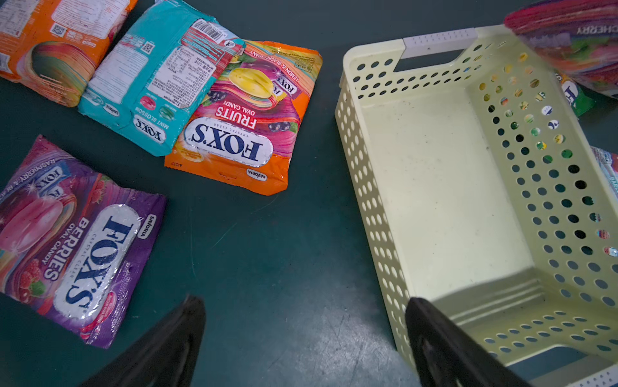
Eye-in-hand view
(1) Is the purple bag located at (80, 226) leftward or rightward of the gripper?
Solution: That's left.
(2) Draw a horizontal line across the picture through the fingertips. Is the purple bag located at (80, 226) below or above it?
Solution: The purple bag located at (80, 226) appears above the fingertips in the picture.
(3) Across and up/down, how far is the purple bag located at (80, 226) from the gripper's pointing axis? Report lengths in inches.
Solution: Go 8.0 in to the left and 1.2 in down.
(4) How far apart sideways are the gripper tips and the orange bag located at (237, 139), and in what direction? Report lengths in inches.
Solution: 2.9 in to the left, roughly.
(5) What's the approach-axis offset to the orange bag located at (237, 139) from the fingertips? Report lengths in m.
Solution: 0.168 m more.
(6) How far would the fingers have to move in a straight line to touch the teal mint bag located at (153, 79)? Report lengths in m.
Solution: Looks like 0.267 m.
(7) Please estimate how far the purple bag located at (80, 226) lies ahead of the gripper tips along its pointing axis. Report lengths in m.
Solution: 0.098 m from the fingertips.
